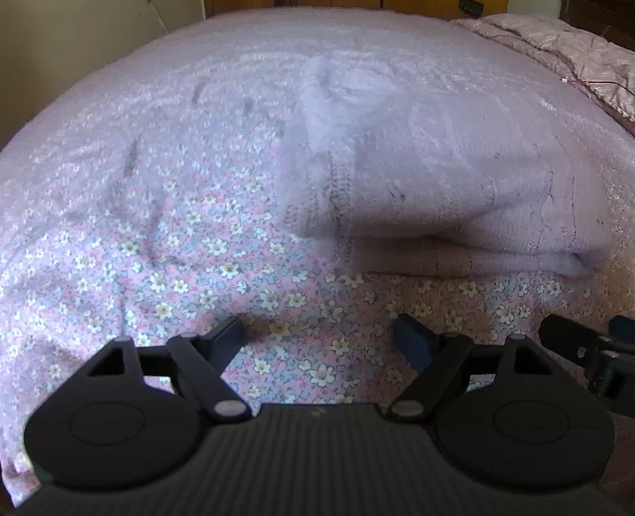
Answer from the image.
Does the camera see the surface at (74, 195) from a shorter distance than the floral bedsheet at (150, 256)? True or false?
False.
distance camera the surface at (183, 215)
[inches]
Approximately 7.3 in.
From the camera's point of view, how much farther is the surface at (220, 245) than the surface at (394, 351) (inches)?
Approximately 1.4 in.
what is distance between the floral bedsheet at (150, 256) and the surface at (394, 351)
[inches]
Approximately 5.8 in.
